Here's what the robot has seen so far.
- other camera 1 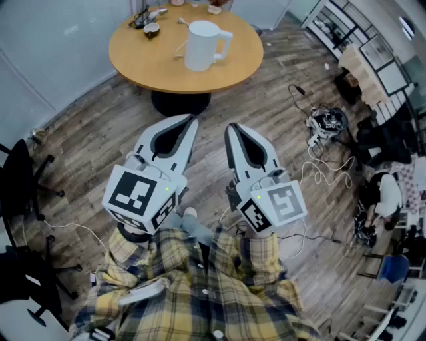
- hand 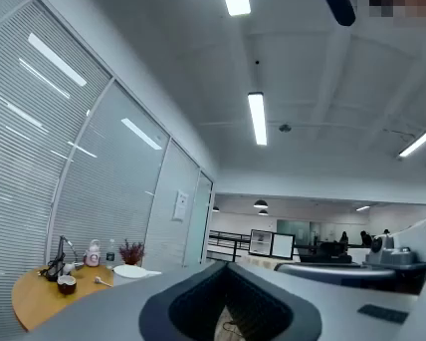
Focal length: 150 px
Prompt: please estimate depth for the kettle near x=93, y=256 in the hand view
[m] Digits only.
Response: 0.84

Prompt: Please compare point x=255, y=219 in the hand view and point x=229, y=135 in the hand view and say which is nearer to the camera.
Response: point x=229, y=135 in the hand view

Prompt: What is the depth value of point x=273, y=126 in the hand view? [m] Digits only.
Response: 3.31

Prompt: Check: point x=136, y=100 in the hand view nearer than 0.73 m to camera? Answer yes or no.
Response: No.

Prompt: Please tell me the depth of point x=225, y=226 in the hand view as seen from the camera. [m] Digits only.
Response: 5.24

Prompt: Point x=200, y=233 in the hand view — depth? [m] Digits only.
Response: 3.17

